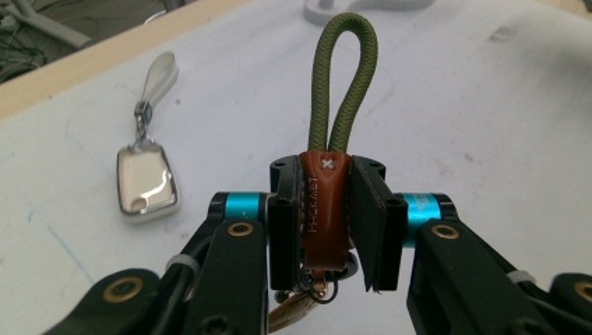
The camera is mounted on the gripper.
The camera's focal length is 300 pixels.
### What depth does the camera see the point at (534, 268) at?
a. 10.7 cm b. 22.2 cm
b.

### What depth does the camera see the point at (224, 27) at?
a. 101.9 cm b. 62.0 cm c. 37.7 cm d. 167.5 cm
c.

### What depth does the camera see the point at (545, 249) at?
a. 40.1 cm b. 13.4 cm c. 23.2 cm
c.

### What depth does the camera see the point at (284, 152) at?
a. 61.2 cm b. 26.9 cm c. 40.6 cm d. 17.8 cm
b.

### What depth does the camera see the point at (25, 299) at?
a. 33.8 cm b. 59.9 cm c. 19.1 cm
c.

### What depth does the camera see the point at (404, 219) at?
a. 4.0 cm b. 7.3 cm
b.

